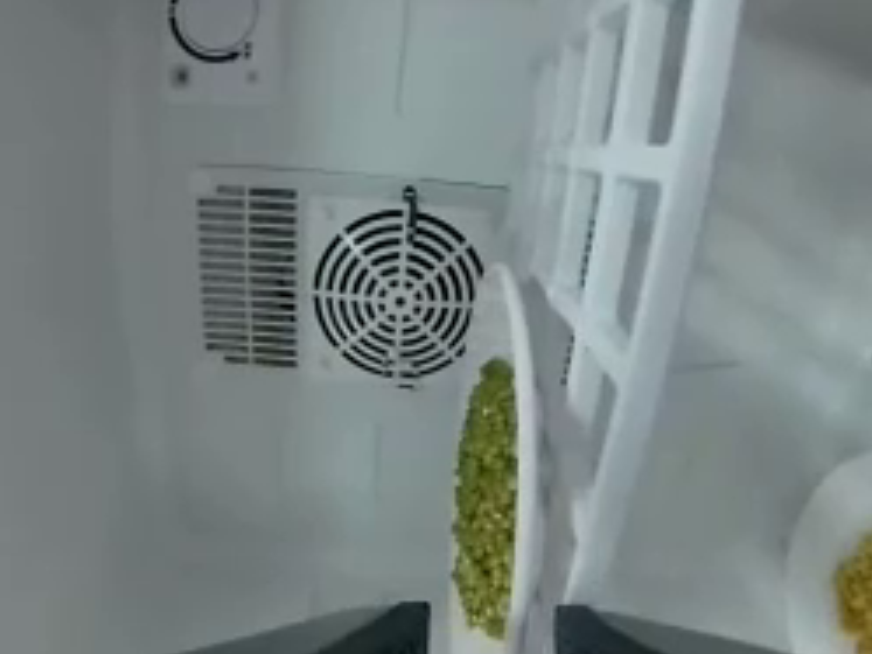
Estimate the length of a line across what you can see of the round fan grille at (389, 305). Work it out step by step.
Actual size ≈ 7.3 cm
Edges: (374, 372), (410, 222)
Apparent size = √((410 - 374)² + (372 - 222)²) = 154 px
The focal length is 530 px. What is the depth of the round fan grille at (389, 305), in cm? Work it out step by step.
Distance = focal length × actual size / apparent size = 530 × 7.3 / 154 = 25.1 cm
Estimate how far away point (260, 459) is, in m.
0.271
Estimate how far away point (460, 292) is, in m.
0.237
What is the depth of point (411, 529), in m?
0.296
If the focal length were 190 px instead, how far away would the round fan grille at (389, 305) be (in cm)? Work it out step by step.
Distance = focal length × actual size / apparent size = 190 × 7.3 / 154 = 9.0 cm
